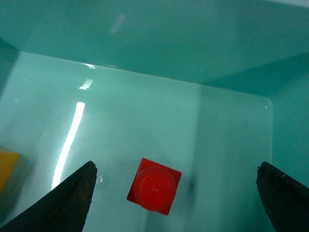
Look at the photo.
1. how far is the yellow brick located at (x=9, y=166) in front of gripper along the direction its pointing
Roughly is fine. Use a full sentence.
In the gripper's forward direction, the gap from the tips to the yellow brick located at (x=9, y=166) measures 45 mm.
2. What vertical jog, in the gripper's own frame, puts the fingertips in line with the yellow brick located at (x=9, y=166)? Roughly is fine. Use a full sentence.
The end-effector-frame vertical offset from the gripper line to the yellow brick located at (x=9, y=166) comes out to 46 mm down.
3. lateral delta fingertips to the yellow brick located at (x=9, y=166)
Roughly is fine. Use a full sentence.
The lateral offset of the yellow brick located at (x=9, y=166) from the gripper fingertips is 136 mm left.
